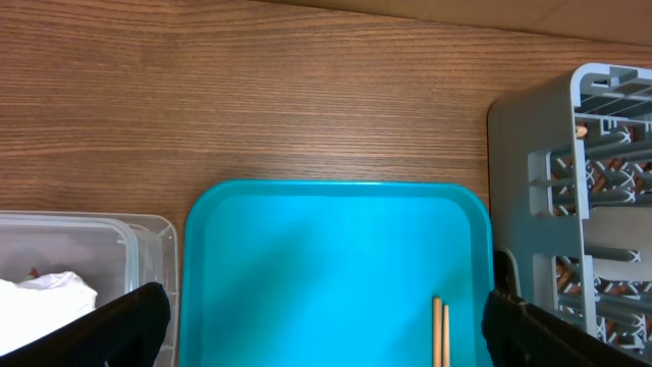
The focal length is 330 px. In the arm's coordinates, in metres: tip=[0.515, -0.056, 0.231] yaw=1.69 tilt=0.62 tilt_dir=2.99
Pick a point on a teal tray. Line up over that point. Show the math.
Teal tray: pixel (322, 259)
Going straight down, the gripper lands at: (281, 251)
Offset right in the picture ≈ 0.040 m
Offset up in the picture ≈ -0.008 m
Picture right, in the arm's axes = (cos(yaw), sin(yaw)) = (cos(1.69), sin(1.69)) = (-0.119, 0.993)
Picture up, in the arm's axes = (-sin(yaw), cos(yaw)) = (-0.993, -0.119)
Move = offset right × picture right + offset up × picture up = 0.040 × (-0.119, 0.993) + (-0.008) × (-0.993, -0.119) = (0.003, 0.041) m
Target = tip + move = (0.515, -0.056) + (0.003, 0.041) = (0.518, -0.015) m
Distance to move = √(0.003² + 0.041²) = 0.041 m
Lined up before moving (within 0.02 m)? 0.041 ≥ 0.02, so no
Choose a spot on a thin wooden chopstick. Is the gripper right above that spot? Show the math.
Thin wooden chopstick: pixel (438, 300)
Going straight down, the gripper lands at: (281, 251)
Offset right in the picture ≈ 0.158 m
Offset up in the picture ≈ -0.049 m
Picture right, in the arm's axes = (cos(yaw), sin(yaw)) = (cos(1.69), sin(1.69)) = (-0.119, 0.993)
Picture up, in the arm's axes = (-sin(yaw), cos(yaw)) = (-0.993, -0.119)
Move = offset right × picture right + offset up × picture up = 0.158 × (-0.119, 0.993) + (-0.049) × (-0.993, -0.119) = (0.030, 0.163) m
Target = tip + move = (0.515, -0.056) + (0.030, 0.163) = (0.545, 0.107) m
Distance to move = √(0.030² + 0.163²) = 0.166 m
Lined up (within 0.02 m)? 0.166 ≥ 0.02, so no
